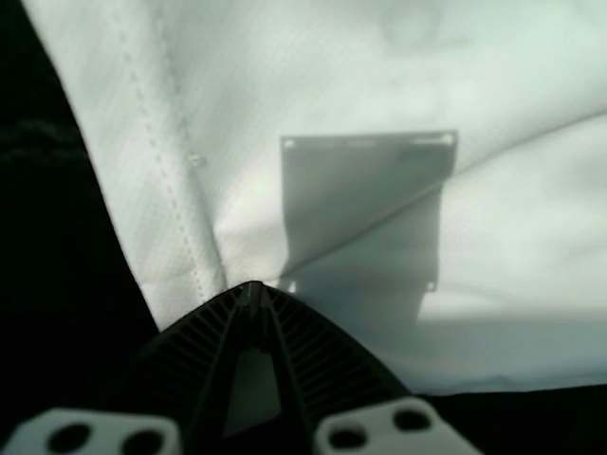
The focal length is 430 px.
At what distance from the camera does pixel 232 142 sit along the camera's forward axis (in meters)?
0.14

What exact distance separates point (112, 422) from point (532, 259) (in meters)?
0.14

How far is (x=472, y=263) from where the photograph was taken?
160mm

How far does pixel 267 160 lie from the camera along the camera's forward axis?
0.14 m

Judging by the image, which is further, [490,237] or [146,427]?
[490,237]

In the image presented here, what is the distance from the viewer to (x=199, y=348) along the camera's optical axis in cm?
11.4

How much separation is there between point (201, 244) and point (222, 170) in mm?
28

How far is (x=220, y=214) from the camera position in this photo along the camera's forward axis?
149 millimetres

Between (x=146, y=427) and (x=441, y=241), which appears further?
(x=441, y=241)

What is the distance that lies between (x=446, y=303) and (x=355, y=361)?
69mm

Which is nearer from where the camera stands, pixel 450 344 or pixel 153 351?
pixel 153 351

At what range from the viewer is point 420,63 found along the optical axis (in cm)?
13.4

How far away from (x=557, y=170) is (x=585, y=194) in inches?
0.56

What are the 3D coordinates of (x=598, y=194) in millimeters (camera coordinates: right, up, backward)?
(106, 9, -149)

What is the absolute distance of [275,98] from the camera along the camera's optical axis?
0.445 ft

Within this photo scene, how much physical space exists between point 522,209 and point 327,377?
0.314 feet

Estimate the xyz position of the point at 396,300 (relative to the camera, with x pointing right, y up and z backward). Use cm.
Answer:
(4.0, -3.1, -16.6)

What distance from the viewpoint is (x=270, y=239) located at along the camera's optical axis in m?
0.15

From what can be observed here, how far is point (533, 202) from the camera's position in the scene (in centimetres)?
15.2

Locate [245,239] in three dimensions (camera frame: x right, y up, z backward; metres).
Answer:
(-0.017, -0.006, -0.154)
